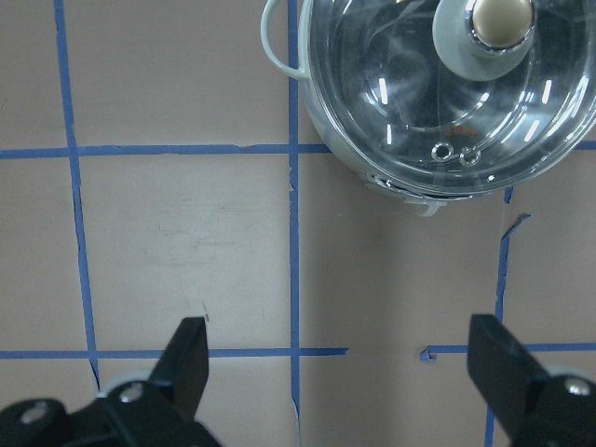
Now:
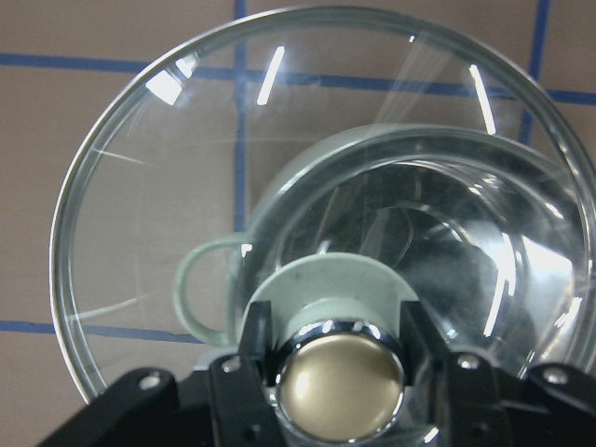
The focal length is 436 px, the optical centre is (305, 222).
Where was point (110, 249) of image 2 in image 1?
[187, 72]
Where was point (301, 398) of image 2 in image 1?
out of view
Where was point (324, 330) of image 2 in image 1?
out of view
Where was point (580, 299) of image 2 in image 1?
out of view
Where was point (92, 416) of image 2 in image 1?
on the gripper
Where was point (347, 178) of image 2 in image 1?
out of view
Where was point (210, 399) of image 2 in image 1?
on the gripper
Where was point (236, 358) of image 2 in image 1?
on the gripper
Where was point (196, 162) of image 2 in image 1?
out of view
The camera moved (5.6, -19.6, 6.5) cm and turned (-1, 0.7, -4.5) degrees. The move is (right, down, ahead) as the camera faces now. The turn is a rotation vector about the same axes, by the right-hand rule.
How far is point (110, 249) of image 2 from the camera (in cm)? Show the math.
Same point in image 1: (187, 72)
Lens distortion: small
Without the rotation = (187, 72) rotated by (1, -0.7, 4.5) degrees = (193, 54)
Shift in y = 54 - 249 = -195 px
Pixels from centre = 54 - 222 = -168 px
Depth = (focal length * move down - pixels from centre * move ahead) / shift = (436 * (-19.6) - (-168) * 6.5) / (-195) = (-8545.6 - (-1092)) / (-195) = -7453.6 / (-195) = 38.2 cm
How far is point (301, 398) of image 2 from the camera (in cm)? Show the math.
Same point in image 1: out of view, so can't triangulate
Estimated depth ≈ 13.2 cm
